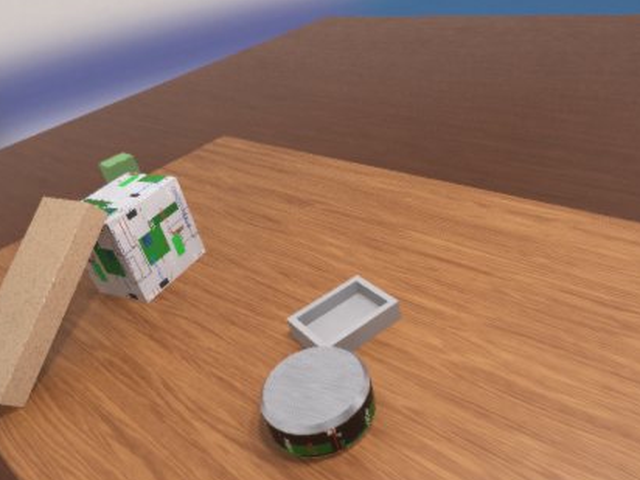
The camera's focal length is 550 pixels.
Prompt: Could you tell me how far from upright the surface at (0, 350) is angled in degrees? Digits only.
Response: 56

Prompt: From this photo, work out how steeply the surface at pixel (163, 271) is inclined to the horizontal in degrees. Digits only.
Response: 90

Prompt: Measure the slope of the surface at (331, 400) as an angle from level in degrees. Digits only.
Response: 0

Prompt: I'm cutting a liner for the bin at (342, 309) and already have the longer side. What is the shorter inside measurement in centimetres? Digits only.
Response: 4.8

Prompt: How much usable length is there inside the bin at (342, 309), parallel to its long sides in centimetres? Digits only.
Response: 7.1

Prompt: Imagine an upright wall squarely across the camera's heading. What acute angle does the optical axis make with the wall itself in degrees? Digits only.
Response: 59

